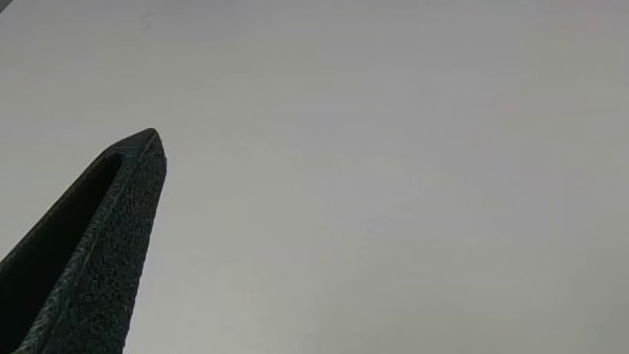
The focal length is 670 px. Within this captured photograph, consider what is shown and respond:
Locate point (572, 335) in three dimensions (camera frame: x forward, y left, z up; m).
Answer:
(0.240, -0.095, -0.059)

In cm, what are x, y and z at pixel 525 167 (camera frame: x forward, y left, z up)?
(31.0, -10.1, 0.5)

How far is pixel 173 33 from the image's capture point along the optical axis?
17.36 inches

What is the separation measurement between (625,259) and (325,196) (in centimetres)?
13.2

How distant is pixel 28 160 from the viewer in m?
0.356

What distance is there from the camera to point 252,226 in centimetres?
30.2

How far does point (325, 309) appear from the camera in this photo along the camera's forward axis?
26.3cm

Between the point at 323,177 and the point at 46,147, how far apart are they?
151 millimetres

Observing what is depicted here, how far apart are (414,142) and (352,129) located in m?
0.033

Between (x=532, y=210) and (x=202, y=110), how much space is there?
0.185 meters

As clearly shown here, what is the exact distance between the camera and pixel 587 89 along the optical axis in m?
0.353

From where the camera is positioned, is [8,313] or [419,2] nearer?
[8,313]

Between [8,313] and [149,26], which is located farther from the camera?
[149,26]

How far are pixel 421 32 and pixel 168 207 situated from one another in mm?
194

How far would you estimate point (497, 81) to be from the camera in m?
0.366

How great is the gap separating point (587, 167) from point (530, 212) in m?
0.043

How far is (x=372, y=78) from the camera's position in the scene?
0.380 metres

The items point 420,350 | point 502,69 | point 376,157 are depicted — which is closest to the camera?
point 420,350

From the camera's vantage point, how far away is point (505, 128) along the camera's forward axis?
334mm

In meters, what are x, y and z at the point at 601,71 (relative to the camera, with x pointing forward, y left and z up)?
(0.364, -0.163, 0.060)

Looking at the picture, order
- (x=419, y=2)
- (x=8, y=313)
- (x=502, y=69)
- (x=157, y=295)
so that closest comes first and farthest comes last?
1. (x=8, y=313)
2. (x=157, y=295)
3. (x=502, y=69)
4. (x=419, y=2)

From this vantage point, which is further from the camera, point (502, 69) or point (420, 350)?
point (502, 69)

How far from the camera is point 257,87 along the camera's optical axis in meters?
0.384
